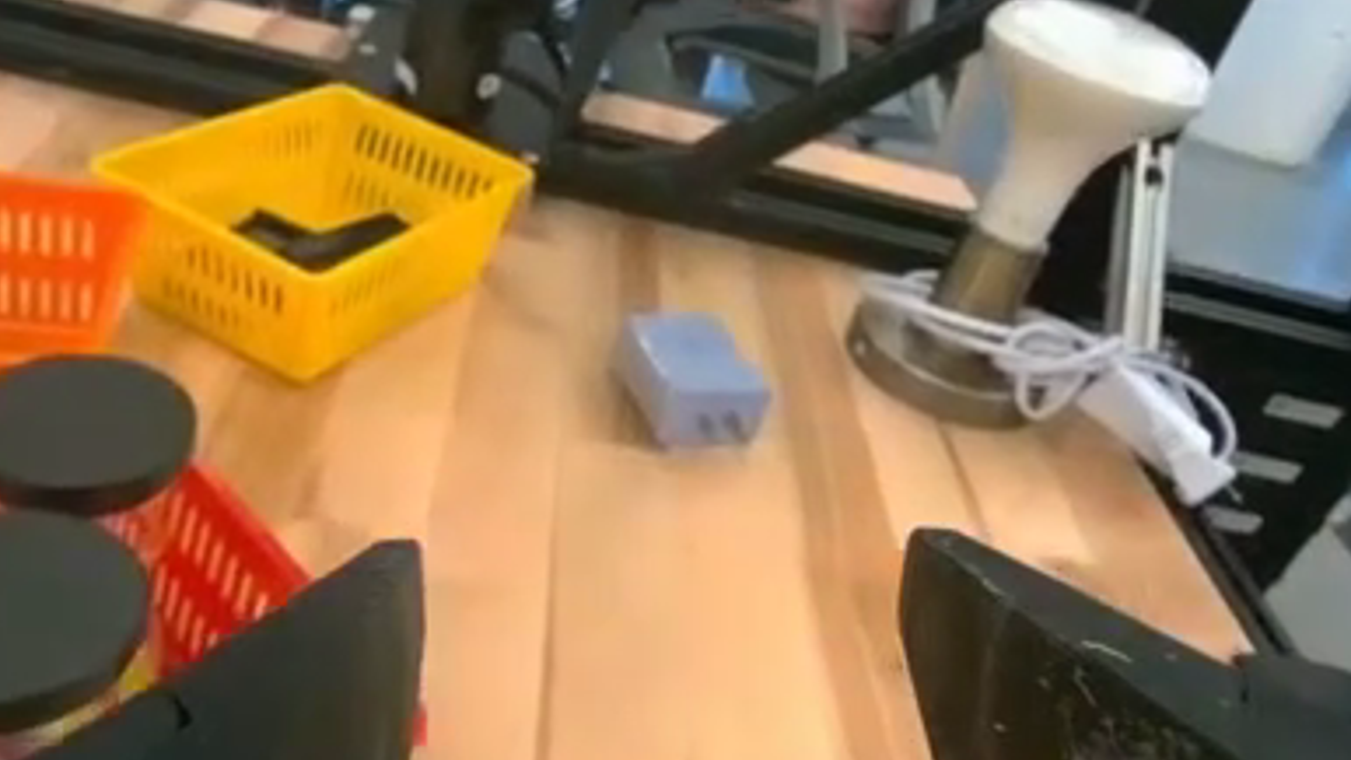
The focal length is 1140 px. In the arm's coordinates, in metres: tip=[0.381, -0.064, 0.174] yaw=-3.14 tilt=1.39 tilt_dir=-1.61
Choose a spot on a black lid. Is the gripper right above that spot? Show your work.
Black lid: at (1, 607)
Where the gripper would land: below the picture
Gap right in the picture ≈ -0.092 m
Gap up in the picture ≈ 0.059 m
Picture right, in the arm's axes = (cos(yaw), sin(yaw)) = (cos(-3.14), sin(-3.14)) = (-1.000, -0.002)
Picture up, in the arm's axes = (-sin(yaw), cos(yaw)) = (0.002, -1.000)
Move = gap right × picture right + gap up × picture up = -0.092 × (-1.000, -0.002) + 0.059 × (0.002, -1.000) = (0.092, -0.059) m
New position = tip + move = (0.381, -0.064) + (0.092, -0.059) = (0.473, -0.123) m
Distance to move = √(0.092² + (-0.059)²) = 0.109 m
Lined up (within 0.02 m)? 0.109 ≥ 0.02, so no
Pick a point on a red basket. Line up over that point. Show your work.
Red basket: at (229, 576)
Where the gripper would land: below the picture
Gap right in the picture ≈ -0.070 m
Gap up in the picture ≈ 0.138 m
Picture right, in the arm's axes = (cos(yaw), sin(yaw)) = (cos(-3.14), sin(-3.14)) = (-1.000, -0.002)
Picture up, in the arm's axes = (-sin(yaw), cos(yaw)) = (0.002, -1.000)
Move = gap right × picture right + gap up × picture up = -0.070 × (-1.000, -0.002) + 0.138 × (0.002, -1.000) = (0.070, -0.138) m
New position = tip + move = (0.381, -0.064) + (0.070, -0.138) = (0.451, -0.202) m
Distance to move = √(0.070² + (-0.138)²) = 0.155 m
Lined up before the move (within 0.02 m)? 0.155 ≥ 0.02, so no
